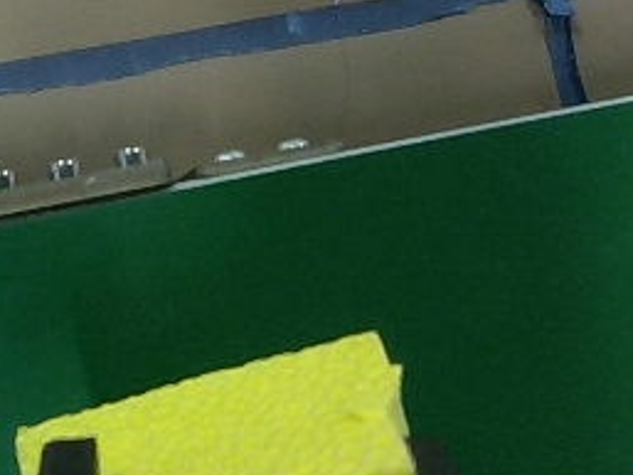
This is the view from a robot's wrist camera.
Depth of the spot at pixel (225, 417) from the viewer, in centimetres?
The depth is 15.8 cm.
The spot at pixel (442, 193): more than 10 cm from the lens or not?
Yes
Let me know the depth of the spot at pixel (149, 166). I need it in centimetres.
Estimated at 23.8 cm.
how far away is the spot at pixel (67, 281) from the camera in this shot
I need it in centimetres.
The spot at pixel (67, 281) sits about 23.0 cm away.
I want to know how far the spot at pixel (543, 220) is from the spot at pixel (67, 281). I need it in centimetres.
I'd say 10.3 cm.
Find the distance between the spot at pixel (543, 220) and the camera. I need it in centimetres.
Its depth is about 25.7 cm.
